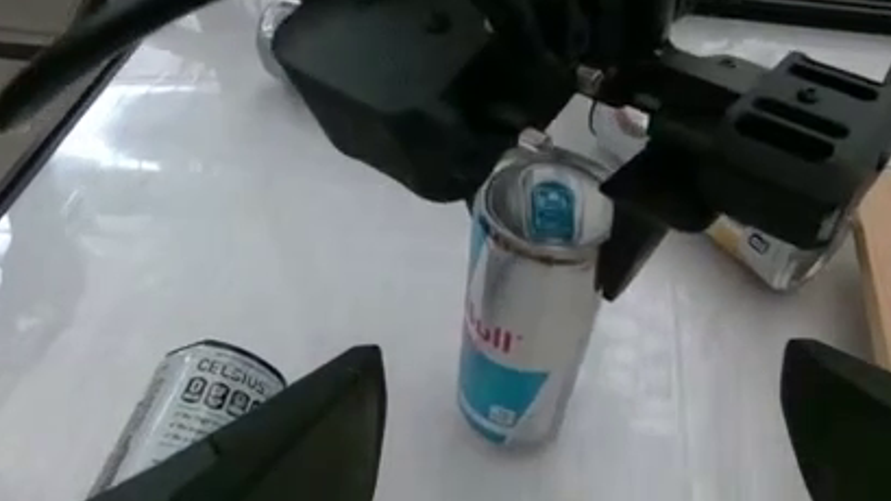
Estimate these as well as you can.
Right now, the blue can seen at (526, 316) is 14.1 centimetres from the gripper tips.
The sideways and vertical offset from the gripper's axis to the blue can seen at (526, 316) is 0.7 centimetres left and 5.0 centimetres down.
